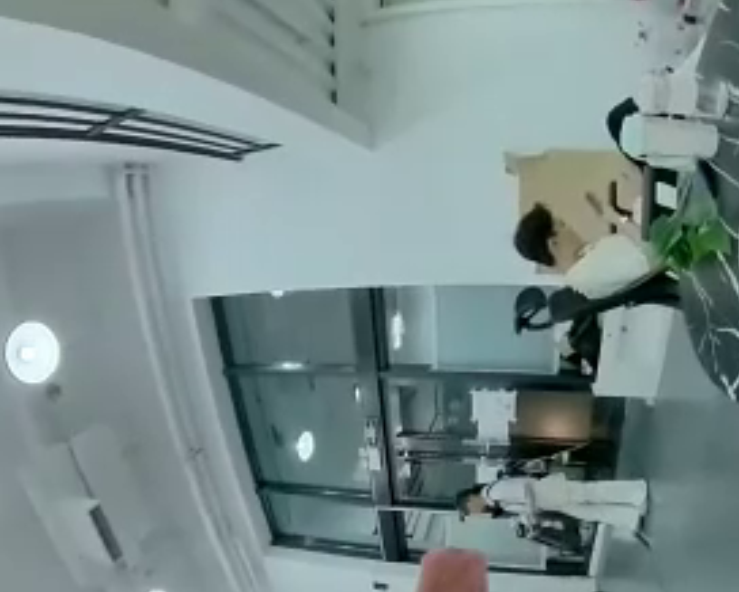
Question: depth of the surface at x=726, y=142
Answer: It's roughly 66cm from the lens.

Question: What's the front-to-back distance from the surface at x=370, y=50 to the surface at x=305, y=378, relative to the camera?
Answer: Around 117cm, I think.

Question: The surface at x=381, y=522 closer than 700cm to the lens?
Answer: yep

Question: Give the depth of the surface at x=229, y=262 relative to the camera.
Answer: The camera is 439cm from the surface at x=229, y=262.

